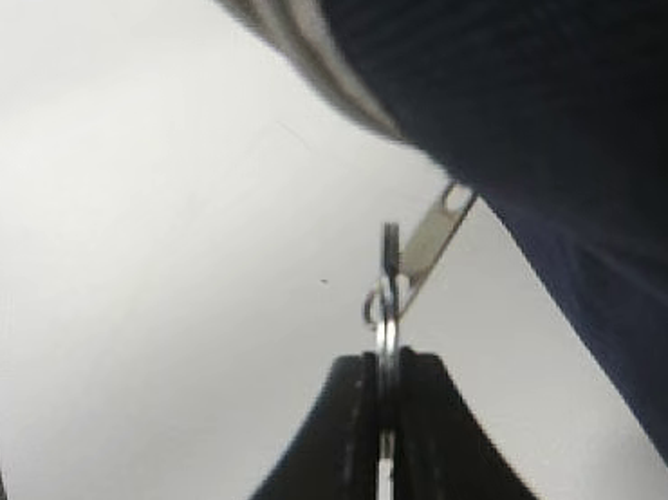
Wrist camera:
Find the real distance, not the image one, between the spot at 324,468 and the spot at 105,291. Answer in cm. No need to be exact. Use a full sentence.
The distance separating the spot at 324,468 and the spot at 105,291 is roughly 20 cm.
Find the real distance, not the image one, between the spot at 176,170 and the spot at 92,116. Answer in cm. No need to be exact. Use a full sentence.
The distance separating the spot at 176,170 and the spot at 92,116 is roughly 5 cm.
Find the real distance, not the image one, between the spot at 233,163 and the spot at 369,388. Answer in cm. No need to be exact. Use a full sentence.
The distance separating the spot at 233,163 and the spot at 369,388 is roughly 18 cm.
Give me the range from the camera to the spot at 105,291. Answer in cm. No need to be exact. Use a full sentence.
The estimated depth of the spot at 105,291 from the camera is 28 cm.
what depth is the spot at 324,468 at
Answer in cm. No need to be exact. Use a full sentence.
By my estimate, the spot at 324,468 is 9 cm from the camera.
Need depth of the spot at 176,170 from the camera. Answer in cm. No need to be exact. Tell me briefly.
The spot at 176,170 sits 29 cm from the camera.
